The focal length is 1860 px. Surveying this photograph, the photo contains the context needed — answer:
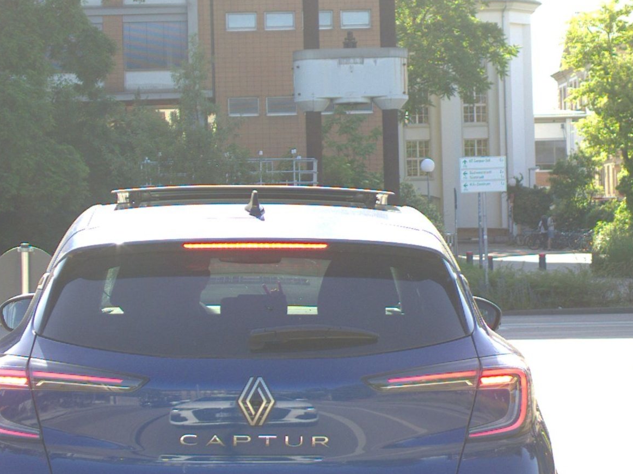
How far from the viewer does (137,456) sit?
4.87 m

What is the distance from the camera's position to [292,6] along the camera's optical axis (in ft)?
261

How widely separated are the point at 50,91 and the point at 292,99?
27.1 metres

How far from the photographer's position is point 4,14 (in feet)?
178

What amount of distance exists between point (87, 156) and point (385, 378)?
164 feet

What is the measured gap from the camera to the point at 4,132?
172 feet

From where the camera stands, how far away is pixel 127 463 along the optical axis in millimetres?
4889

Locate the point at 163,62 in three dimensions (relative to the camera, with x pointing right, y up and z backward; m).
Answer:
(-6.55, 7.41, -79.61)

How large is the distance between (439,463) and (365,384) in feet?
0.93

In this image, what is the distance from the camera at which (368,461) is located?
491 cm

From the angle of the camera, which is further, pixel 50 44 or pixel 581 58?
pixel 581 58

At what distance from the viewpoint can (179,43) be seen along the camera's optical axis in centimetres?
7962

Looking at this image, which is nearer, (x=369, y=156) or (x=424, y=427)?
(x=424, y=427)

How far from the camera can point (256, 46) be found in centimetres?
7946

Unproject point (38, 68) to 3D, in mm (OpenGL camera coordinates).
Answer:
(-8034, 4840, -53879)

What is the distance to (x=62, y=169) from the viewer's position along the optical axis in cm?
5343

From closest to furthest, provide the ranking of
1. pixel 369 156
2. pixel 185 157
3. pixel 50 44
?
pixel 185 157, pixel 50 44, pixel 369 156

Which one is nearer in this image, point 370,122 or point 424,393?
point 424,393

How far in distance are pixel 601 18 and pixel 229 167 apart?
134ft

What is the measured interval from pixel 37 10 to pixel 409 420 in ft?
166

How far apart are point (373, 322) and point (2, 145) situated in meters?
57.3

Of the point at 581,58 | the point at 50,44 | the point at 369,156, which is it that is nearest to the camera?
the point at 50,44

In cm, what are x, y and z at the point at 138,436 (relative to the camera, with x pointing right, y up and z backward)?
(-46, -52, -485)
